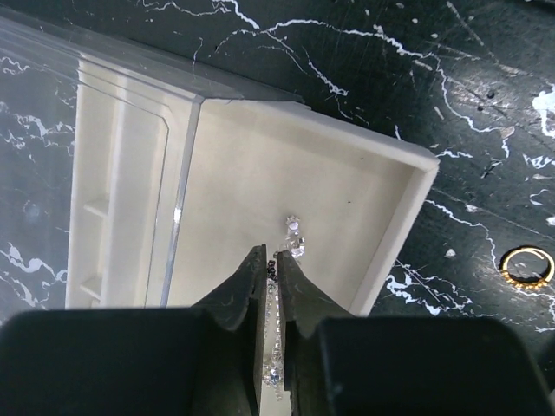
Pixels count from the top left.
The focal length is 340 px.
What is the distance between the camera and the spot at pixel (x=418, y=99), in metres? 0.168 m
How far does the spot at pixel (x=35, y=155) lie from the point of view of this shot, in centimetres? 27.8 cm
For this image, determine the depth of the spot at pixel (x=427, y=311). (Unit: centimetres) 19.7 cm
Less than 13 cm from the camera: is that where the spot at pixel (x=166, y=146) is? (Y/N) N
